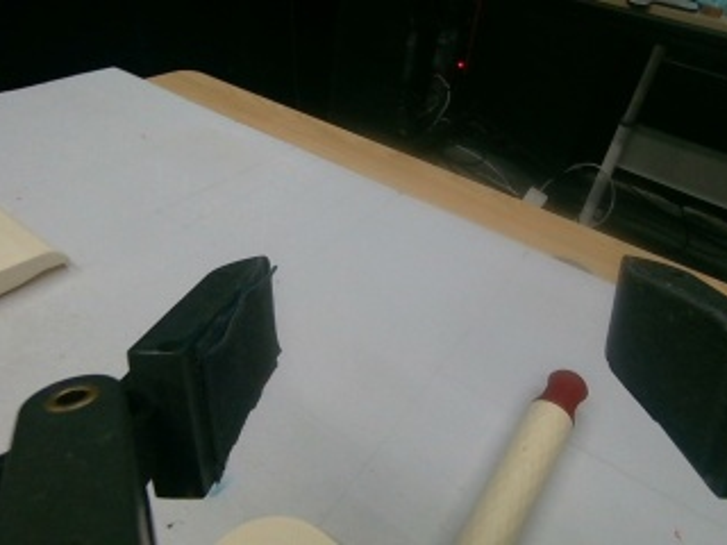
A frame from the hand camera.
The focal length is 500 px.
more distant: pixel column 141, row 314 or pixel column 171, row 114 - Pixel column 171, row 114.
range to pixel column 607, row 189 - 149 centimeters.
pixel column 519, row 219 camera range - 44 centimeters.
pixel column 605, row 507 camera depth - 22 centimeters.
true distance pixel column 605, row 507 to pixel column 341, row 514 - 12 centimeters.
